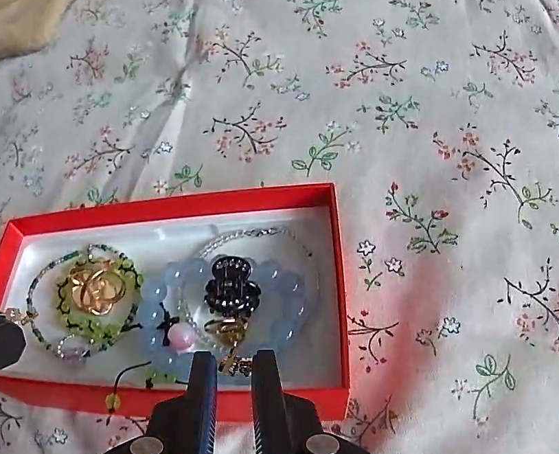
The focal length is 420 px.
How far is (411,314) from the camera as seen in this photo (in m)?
0.204

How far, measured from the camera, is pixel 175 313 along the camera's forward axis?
0.181 m

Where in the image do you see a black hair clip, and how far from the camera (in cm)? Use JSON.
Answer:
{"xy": [230, 290], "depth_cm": 17.8}

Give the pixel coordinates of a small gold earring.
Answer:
(17, 316)

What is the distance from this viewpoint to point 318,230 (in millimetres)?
193

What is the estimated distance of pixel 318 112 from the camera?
0.946 feet

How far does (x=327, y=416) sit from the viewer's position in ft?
0.561

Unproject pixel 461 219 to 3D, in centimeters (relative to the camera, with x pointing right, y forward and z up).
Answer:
(10.4, 22.6, 0.6)

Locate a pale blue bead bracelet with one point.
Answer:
(290, 295)

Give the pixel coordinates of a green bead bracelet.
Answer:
[129,275]

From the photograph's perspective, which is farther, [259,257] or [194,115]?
[194,115]

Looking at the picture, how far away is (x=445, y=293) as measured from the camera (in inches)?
8.03

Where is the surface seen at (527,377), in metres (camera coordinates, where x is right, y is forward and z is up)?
(0.122, 0.171, -0.069)

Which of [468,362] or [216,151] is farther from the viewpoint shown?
[216,151]

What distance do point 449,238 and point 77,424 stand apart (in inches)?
8.89

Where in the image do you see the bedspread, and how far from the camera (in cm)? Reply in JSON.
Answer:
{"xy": [524, 206], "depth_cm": 22.4}

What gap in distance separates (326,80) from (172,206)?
6.81 inches

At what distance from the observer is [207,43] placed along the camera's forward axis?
1.119 feet

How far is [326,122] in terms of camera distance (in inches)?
11.08

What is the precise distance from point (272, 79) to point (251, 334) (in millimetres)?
216

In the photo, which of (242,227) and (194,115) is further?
(194,115)

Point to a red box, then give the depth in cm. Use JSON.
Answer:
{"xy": [338, 275], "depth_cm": 16.4}

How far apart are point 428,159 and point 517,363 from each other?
0.134 m
